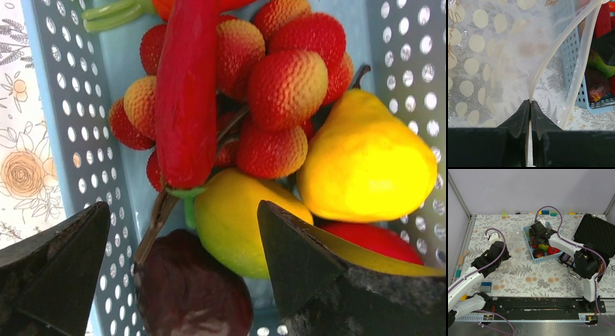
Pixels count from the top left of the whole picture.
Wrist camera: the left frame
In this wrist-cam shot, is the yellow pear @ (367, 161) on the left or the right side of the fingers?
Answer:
right
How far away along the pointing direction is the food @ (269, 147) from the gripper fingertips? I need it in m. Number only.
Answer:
0.031
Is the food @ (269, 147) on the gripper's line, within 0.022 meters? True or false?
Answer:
false
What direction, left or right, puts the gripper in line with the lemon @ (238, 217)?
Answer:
right
